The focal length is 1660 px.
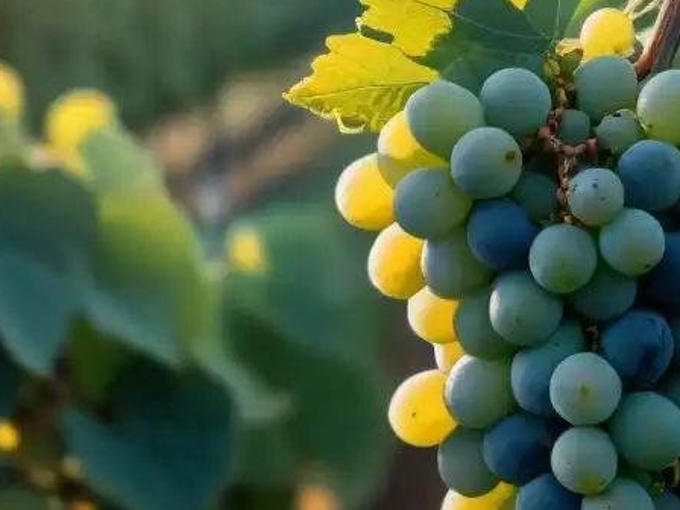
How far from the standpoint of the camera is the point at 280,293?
9.92ft

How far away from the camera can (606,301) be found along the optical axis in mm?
891

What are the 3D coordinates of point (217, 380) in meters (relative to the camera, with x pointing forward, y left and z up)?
(2.26, 0.16, -0.17)

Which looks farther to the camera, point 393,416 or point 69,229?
point 69,229

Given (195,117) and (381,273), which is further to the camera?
(195,117)

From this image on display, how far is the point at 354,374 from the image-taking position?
121 inches

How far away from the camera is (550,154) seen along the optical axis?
93cm

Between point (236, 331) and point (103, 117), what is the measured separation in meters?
0.67

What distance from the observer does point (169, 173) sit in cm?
1264

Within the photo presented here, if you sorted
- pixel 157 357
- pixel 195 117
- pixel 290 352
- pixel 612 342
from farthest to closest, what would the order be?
pixel 195 117 > pixel 290 352 > pixel 157 357 > pixel 612 342

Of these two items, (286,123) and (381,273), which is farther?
(286,123)

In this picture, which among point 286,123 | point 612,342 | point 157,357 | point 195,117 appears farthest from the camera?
point 286,123

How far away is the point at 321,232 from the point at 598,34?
7.52 feet

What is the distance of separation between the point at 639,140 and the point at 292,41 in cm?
1502

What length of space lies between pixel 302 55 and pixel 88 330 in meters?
16.3

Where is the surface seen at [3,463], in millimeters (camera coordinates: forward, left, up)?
(2303, 448, -279)

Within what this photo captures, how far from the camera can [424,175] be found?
2.97ft

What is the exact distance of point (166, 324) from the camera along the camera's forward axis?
86.7 inches

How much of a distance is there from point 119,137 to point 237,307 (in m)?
0.69

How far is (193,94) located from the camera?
1049cm

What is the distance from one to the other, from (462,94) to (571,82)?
3.6 inches

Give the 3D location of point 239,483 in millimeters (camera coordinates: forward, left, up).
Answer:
(2779, 163, -374)

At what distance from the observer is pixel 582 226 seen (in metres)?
0.89
